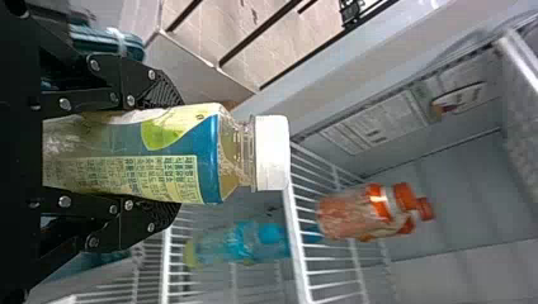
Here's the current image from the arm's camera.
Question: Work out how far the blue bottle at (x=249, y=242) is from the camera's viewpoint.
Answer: roughly 450 millimeters

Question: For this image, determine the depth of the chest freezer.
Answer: roughly 486 millimeters

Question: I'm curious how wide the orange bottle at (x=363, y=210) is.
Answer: roughly 62 millimeters

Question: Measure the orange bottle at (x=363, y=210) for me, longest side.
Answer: roughly 132 millimeters

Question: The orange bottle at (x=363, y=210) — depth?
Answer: roughly 360 millimeters

